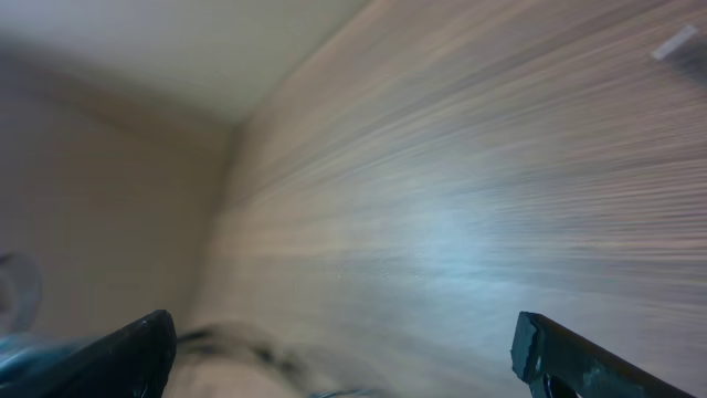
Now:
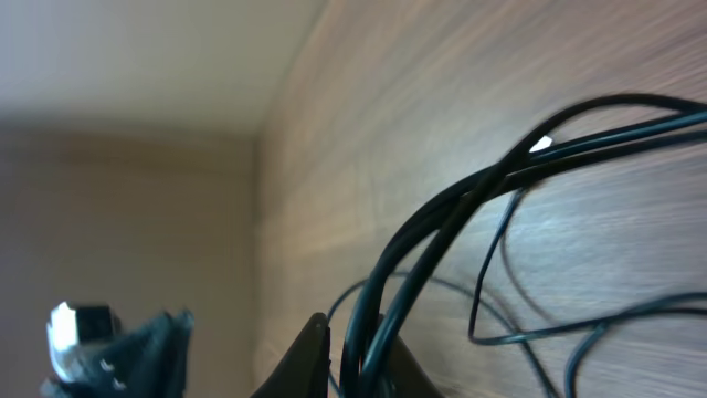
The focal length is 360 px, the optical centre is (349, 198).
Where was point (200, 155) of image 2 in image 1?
[175, 129]
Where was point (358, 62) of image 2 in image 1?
[361, 89]
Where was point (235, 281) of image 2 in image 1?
[177, 264]
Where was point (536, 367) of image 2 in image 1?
out of view
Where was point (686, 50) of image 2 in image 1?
[644, 173]
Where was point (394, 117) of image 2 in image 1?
[384, 151]
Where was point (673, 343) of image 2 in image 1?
out of view
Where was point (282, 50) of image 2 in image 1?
[288, 53]
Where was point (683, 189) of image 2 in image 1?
[618, 286]
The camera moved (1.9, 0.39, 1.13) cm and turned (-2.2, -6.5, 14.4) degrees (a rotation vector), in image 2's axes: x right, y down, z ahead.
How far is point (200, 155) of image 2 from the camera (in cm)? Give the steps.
Same point in image 1: (175, 129)
Lens distortion: small
Corrected for the turn = (175, 129) rotated by (2.2, 6.5, -14.4) degrees = (209, 157)
Shift in x = 209 - 200 = 9 px, too small to triangulate
Depth ~ 96.5 cm
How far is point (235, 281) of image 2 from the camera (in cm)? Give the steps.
Same point in image 1: (177, 264)
Lens distortion: small
Corrected for the turn = (177, 264) rotated by (2.2, 6.5, -14.4) degrees = (244, 281)
Shift in x = 244 - 235 = 9 px, too small to triangulate
Depth ~ 93.4 cm
